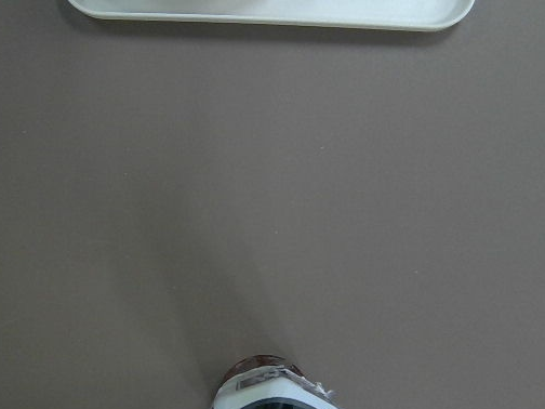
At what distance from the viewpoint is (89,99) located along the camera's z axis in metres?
0.365

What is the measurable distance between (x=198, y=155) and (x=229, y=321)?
0.121m

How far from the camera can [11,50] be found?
0.366 m

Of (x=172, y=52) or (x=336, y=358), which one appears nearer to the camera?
(x=336, y=358)

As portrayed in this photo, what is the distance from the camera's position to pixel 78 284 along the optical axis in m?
0.346

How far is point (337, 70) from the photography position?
0.378m

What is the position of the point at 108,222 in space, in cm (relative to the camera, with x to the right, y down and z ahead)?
(-11.7, 1.3, 35.3)

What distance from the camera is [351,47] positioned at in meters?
0.381

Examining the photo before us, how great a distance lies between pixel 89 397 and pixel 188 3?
0.291m

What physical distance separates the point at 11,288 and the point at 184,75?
0.196 meters

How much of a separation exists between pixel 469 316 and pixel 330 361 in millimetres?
103

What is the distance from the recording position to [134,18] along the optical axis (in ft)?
1.216

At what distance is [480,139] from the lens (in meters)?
0.377

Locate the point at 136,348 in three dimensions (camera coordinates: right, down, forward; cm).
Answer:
(-9.4, 10.0, 34.2)

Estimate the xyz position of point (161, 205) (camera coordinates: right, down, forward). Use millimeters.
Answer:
(-79, 0, 357)

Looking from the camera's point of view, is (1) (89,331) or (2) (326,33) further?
(2) (326,33)

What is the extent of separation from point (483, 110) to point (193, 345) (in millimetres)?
270

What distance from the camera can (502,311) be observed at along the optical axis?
0.361m

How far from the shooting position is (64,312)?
0.342m

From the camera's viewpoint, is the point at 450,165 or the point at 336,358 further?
the point at 450,165

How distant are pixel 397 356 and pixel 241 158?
6.97 inches
